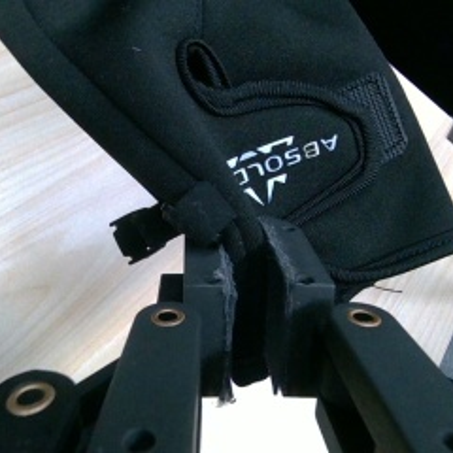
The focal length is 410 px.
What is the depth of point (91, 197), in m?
0.280
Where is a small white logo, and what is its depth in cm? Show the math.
Position in the image: (263, 165)
Edges: (241, 185), (336, 143)
Span in pixels = sqrt((336 - 241)**2 + (185 - 143)**2) = 104 px
Actual span ~ 2.6 cm
Depth = focal length * actual span / span in pixels = 410 * 2.6 / 104 = 10.2 cm
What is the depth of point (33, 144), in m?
0.284
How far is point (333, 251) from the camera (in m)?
0.100
